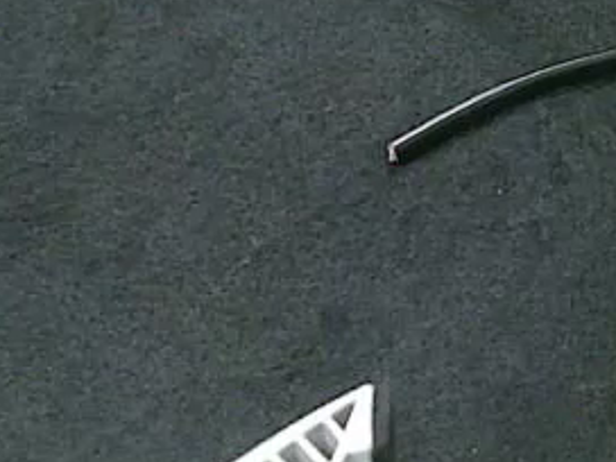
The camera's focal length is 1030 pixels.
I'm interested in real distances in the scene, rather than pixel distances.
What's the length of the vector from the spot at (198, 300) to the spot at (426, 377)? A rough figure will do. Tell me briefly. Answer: About 5 cm.
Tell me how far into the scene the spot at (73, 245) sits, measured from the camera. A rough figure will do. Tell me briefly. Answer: 21 cm or so.
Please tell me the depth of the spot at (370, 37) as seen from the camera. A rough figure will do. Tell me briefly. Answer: Its depth is about 23 cm.
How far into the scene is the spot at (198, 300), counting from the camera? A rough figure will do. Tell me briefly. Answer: Around 20 cm.
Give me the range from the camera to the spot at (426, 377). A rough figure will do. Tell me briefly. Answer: Around 19 cm.
